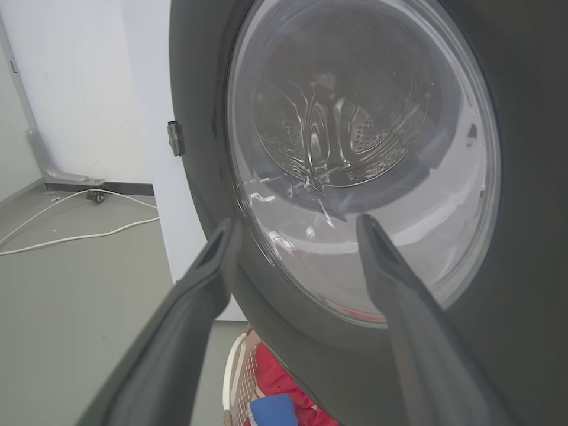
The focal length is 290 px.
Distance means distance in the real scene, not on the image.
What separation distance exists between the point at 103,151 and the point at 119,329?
2.291 ft

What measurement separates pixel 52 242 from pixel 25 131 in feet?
1.375

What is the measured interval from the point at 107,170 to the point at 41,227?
28.1 centimetres

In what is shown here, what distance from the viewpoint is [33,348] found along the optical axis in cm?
63.0

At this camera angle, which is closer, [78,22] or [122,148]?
[78,22]

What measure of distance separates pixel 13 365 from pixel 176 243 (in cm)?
42.6

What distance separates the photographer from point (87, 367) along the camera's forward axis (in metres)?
0.599

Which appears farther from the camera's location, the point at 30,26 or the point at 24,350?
the point at 30,26

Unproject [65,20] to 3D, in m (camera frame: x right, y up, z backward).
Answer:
(-0.645, 0.568, -0.859)

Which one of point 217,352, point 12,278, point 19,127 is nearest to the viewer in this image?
point 217,352

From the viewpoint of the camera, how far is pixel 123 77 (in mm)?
937

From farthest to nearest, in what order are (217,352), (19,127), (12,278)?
1. (19,127)
2. (12,278)
3. (217,352)

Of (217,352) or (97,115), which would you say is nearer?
(217,352)

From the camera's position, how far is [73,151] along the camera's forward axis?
1.090 metres

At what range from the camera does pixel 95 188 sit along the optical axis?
113.0 cm

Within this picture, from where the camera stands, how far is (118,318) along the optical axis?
698 mm

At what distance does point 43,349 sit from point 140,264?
28.0cm

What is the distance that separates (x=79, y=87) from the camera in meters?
0.968

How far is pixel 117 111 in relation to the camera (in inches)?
39.58

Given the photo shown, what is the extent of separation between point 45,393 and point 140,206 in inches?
26.53

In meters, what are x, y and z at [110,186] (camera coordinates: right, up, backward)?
(-0.662, 0.102, -1.162)

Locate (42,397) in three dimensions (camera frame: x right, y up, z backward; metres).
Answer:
(-0.439, -0.336, -0.547)

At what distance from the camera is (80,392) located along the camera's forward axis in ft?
1.825
